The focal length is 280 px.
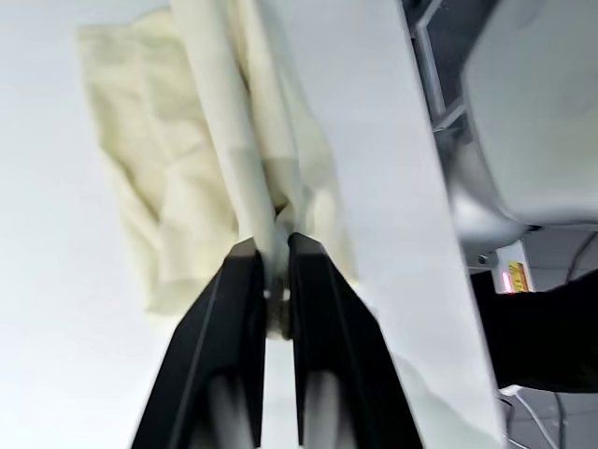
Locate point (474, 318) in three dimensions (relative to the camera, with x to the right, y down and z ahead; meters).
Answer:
(0.118, 0.055, 0.191)

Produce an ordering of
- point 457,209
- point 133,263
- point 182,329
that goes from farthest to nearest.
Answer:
point 457,209
point 133,263
point 182,329

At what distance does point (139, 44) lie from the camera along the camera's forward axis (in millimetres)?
191

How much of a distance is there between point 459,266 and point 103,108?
26.3 cm

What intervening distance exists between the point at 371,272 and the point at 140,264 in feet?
0.461

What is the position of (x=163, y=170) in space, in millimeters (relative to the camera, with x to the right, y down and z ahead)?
(-81, -40, 171)

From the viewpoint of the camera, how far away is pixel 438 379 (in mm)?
172

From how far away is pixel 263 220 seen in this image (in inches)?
3.18

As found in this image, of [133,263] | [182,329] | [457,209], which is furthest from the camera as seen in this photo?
[457,209]

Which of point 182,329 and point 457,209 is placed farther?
point 457,209

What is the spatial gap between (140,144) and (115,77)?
5.5 cm

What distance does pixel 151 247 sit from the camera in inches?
6.29

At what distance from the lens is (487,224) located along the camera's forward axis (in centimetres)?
23.2

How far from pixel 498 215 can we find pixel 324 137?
153 mm

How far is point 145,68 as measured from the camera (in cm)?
18.6

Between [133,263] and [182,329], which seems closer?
[182,329]

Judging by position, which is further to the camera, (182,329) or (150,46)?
(150,46)

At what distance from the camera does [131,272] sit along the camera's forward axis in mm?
165

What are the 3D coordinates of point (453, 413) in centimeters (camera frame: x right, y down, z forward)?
(9.2, 10.4, 16.7)

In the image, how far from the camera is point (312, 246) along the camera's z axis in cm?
7.6

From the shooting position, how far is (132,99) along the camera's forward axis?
0.184 m

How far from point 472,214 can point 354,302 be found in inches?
8.34

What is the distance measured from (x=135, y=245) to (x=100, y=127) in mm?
83
